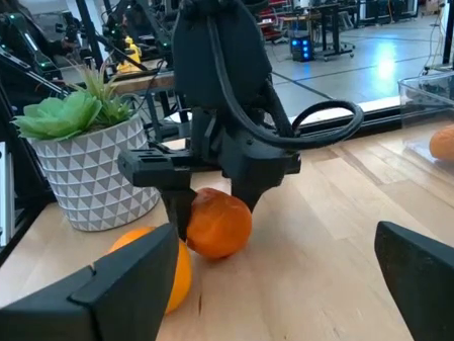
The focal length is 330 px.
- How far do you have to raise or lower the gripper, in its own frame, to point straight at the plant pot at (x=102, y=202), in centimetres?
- Down: 11.1 centimetres.
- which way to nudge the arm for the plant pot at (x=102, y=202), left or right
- Left.
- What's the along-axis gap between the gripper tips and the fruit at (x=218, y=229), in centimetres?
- 17.2 centimetres.
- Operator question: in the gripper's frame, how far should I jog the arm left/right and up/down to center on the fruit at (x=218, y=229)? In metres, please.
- Left: 0.040 metres, down: 0.094 metres.
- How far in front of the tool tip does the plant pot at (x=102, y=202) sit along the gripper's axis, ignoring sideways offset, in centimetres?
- 26.6 centimetres.
